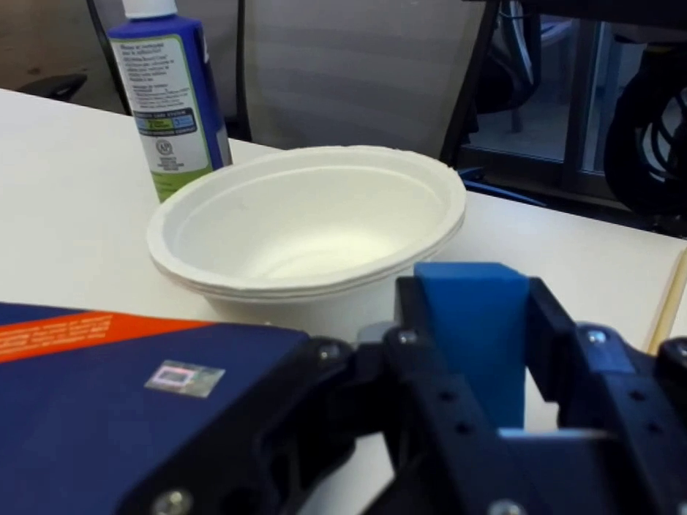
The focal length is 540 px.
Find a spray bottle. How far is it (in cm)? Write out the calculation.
Location: (172, 113)
Edge pixels: (126, 99), (212, 73)
Span in the image = √((212 − 126)² + (99 − 73)²) = 90 px
True span ≈ 5.0 cm
Distance from the camera = focal length × true span ÷ span in the image = 540 × 5.0 ÷ 90 = 30.0 cm
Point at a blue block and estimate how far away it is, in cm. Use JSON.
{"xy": [477, 340], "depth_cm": 16.5}
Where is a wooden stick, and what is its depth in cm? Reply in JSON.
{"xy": [672, 300], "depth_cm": 27.8}
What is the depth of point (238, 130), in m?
0.87
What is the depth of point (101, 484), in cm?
15.2
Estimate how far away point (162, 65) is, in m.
0.29
